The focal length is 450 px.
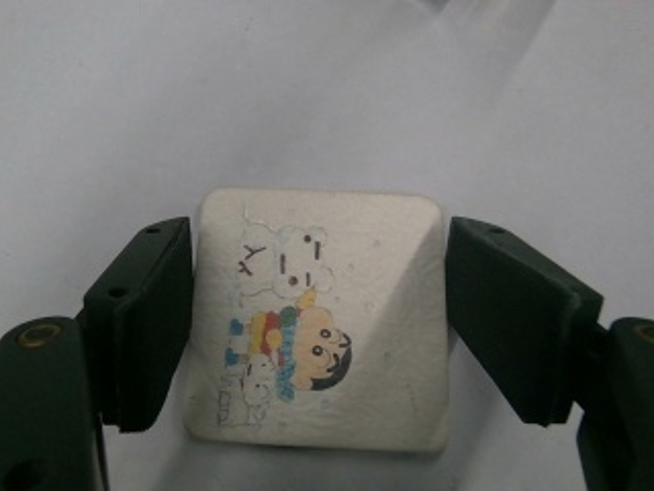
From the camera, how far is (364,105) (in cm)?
12.0

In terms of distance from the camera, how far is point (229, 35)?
12.1 centimetres

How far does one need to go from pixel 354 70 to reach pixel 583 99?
0.206 ft

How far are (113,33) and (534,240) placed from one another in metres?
0.12

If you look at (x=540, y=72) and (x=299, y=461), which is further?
(x=540, y=72)

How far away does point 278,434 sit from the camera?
0.277 feet

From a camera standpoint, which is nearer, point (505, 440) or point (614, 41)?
point (505, 440)

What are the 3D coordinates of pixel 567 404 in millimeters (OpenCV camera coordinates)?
(37, 25, 72)

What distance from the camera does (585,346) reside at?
0.231 feet

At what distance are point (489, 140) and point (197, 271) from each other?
83 mm

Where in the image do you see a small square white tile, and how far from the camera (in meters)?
(336, 307), 0.090 meters

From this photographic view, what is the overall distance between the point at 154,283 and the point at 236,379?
0.03 meters

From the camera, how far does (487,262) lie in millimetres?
84

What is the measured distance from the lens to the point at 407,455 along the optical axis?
0.301ft

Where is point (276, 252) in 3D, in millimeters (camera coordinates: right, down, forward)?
(-11, 2, 91)

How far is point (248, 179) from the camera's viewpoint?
11.2cm

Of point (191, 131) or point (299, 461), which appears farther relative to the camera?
point (191, 131)

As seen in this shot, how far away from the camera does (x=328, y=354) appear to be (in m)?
0.09
